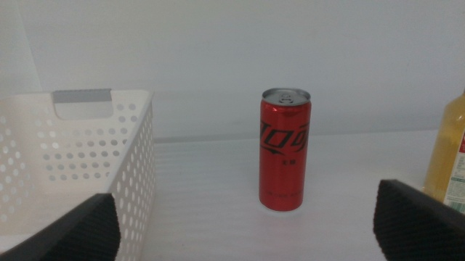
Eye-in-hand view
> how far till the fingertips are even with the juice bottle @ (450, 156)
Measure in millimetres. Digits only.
227
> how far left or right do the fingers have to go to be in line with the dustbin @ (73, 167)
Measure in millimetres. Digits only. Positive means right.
-210
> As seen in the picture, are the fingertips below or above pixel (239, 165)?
below
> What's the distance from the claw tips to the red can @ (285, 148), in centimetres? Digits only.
24.1
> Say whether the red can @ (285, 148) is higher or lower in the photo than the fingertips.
higher
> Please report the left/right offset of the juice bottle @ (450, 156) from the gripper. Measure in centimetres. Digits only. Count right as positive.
+23.8
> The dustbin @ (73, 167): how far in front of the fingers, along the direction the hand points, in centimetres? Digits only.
28.2
